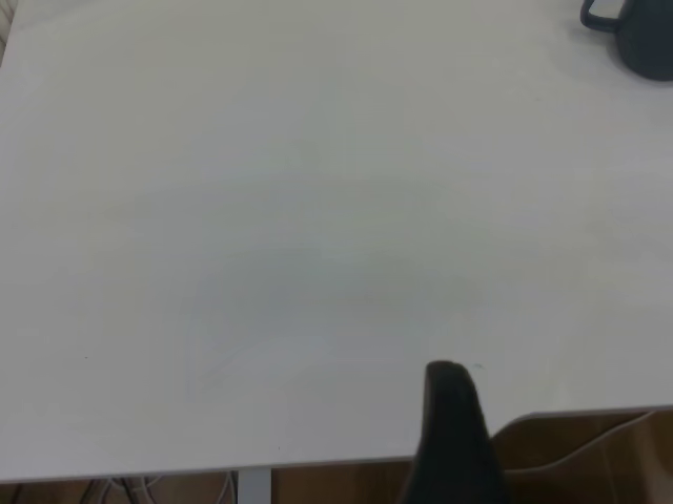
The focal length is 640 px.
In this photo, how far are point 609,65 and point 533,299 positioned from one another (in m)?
0.241

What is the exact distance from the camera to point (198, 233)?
53.6 centimetres

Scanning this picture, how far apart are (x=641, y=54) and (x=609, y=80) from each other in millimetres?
33

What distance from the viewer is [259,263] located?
0.522 m

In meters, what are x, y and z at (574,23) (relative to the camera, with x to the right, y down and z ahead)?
(0.214, -0.220, 0.604)

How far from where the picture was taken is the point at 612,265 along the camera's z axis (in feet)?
1.659

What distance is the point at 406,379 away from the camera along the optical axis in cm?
11.6

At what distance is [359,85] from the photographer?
58.8cm

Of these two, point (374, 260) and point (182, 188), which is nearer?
point (374, 260)

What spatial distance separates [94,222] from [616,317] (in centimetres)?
42.5

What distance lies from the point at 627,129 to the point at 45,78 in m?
0.527

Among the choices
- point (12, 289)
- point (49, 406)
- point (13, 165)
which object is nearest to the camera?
point (49, 406)

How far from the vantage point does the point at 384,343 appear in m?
0.490

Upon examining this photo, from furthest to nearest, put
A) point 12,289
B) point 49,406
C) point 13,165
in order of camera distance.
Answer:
point 13,165
point 12,289
point 49,406

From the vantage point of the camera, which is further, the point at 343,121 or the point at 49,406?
the point at 343,121

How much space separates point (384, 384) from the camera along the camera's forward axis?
0.478 meters

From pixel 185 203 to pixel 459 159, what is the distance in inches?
9.29

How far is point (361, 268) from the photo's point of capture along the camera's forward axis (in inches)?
20.29

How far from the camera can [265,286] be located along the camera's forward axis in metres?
0.514

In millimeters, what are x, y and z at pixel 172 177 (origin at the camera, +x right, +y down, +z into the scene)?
(-148, -71, 559)

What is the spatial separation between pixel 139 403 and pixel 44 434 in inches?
2.78

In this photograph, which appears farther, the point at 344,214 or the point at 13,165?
the point at 13,165

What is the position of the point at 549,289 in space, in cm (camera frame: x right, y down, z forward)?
(15.9, 2.3, 50.0)
